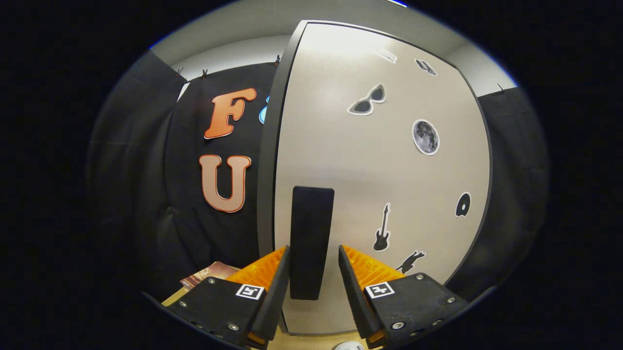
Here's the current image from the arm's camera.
The shoe cabinet door seen at (379, 175) appears at a camera distance of fifteen centimetres.
Along the camera's viewing axis, the point at (338, 83) is fourteen centimetres out.
The estimated depth of the point at (410, 243) from the camera is sixteen centimetres.
